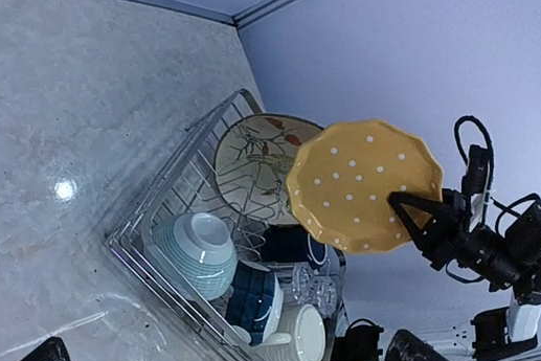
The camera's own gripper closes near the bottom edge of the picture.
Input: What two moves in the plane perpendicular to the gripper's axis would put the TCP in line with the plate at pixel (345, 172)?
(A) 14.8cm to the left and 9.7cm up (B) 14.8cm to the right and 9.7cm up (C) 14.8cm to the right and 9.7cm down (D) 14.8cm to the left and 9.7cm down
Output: C
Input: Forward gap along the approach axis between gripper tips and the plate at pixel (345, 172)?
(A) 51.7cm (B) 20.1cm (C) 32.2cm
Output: C
